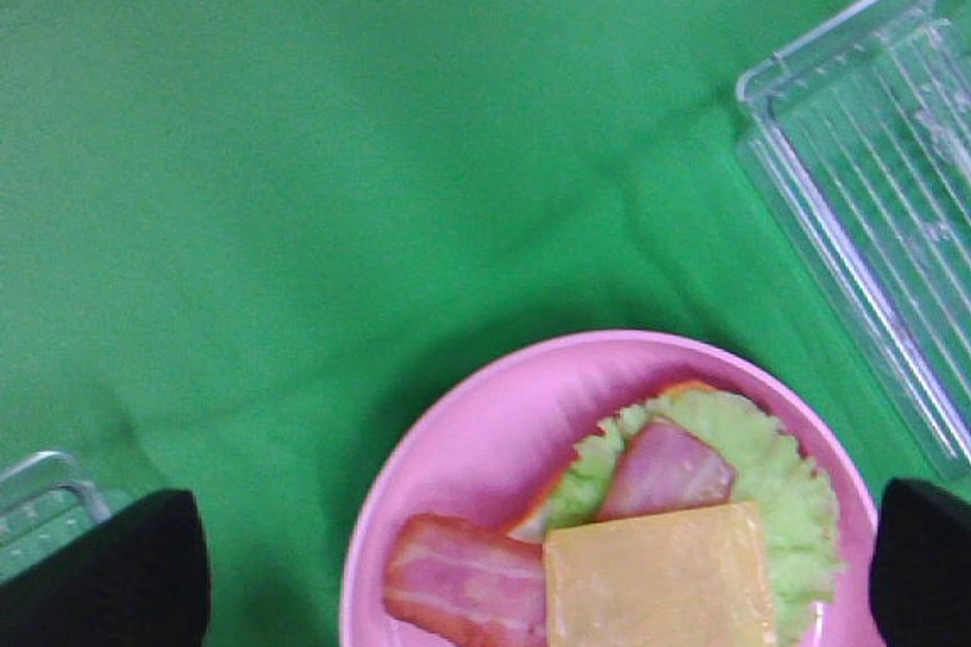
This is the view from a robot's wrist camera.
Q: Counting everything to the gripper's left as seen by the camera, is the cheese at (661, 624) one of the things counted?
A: no
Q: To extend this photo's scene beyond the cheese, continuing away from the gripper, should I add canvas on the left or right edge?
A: right
